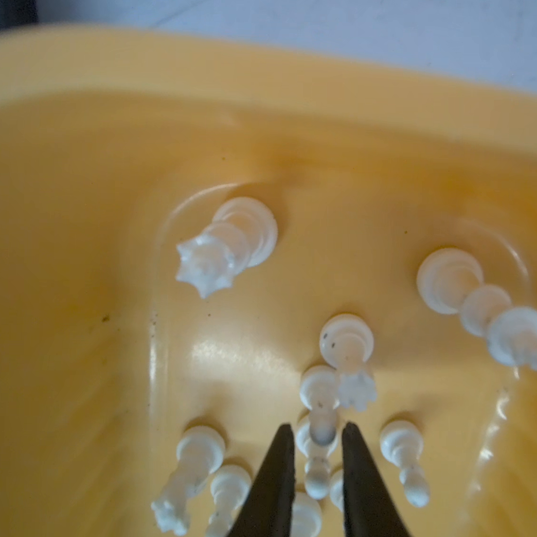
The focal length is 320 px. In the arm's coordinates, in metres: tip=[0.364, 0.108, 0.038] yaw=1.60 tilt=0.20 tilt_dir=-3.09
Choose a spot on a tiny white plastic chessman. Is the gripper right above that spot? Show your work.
Tiny white plastic chessman: at (199, 451)
Spot straight below the gripper: (312, 440)
Offset right in the picture: about -0.041 m
Offset up in the picture: about -0.020 m
Picture right, in the arm's axes = (cos(yaw), sin(yaw)) = (cos(1.60), sin(1.60)) = (-0.029, 1.000)
Picture up, in the arm's axes = (-sin(yaw), cos(yaw)) = (-1.000, -0.029)
Move = offset right * picture right + offset up * picture up = -0.041 * (-0.029, 1.000) + (-0.020) * (-1.000, -0.029) = (0.021, -0.040) m
Goal = tip + move = (0.364, 0.108) + (0.021, -0.040) = (0.385, 0.068) m
Length of the move = sqrt(0.021^2 + (-0.040)^2) = 0.045 m
Lined up (within 0.02 m)? 0.045 >= 0.02, so no
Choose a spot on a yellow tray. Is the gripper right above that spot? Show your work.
Yellow tray: at (22, 367)
Spot straight below the gripper: (312, 440)
Offset right in the picture: about -0.065 m
Offset up in the picture: about 0.033 m
Picture right, in the arm's axes = (cos(yaw), sin(yaw)) = (cos(1.60), sin(1.60)) = (-0.029, 1.000)
Picture up, in the arm's axes = (-sin(yaw), cos(yaw)) = (-1.000, -0.029)
Move = offset right * picture right + offset up * picture up = -0.065 * (-0.029, 1.000) + 0.033 * (-1.000, -0.029) = (-0.031, -0.066) m
Goal = tip + move = (0.364, 0.108) + (-0.031, -0.066) = (0.333, 0.042) m
Length of the move = sqrt((-0.031)^2 + (-0.066)^2) = 0.073 m
Lined up (within 0.02 m)? 0.073 >= 0.02, so no
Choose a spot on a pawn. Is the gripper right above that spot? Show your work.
Pawn: at (401, 438)
Spot straight below the gripper: (312, 440)
Offset right in the picture: about 0.033 m
Offset up in the picture: about -0.015 m
Picture right, in the arm's axes = (cos(yaw), sin(yaw)) = (cos(1.60), sin(1.60)) = (-0.029, 1.000)
Picture up, in the arm's axes = (-sin(yaw), cos(yaw)) = (-1.000, -0.029)
Move = offset right * picture right + offset up * picture up = 0.033 * (-0.029, 1.000) + (-0.015) * (-1.000, -0.029) = (0.014, 0.033) m
Goal = tip + move = (0.364, 0.108) + (0.014, 0.033) = (0.378, 0.141) m
Length of the move = sqrt(0.014^2 + 0.033^2) = 0.036 m
Lined up (within 0.02 m)? 0.036 >= 0.02, so no
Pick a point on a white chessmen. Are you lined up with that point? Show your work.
White chessmen: at (514, 324)
Spot straight below the gripper: (312, 440)
Offset right in the picture: about 0.043 m
Offset up in the picture: about 0.044 m
Picture right, in the arm's axes = (cos(yaw), sin(yaw)) = (cos(1.60), sin(1.60)) = (-0.029, 1.000)
Picture up, in the arm's axes = (-sin(yaw), cos(yaw)) = (-1.000, -0.029)
Move = offset right * picture right + offset up * picture up = 0.043 * (-0.029, 1.000) + 0.044 * (-1.000, -0.029) = (-0.045, 0.042) m
Goal = tip + move = (0.364, 0.108) + (-0.045, 0.042) = (0.319, 0.150) m
Length of the move = sqrt((-0.045)^2 + 0.042^2) = 0.062 m
Lined up (within 0.02 m)? 0.062 >= 0.02, so no
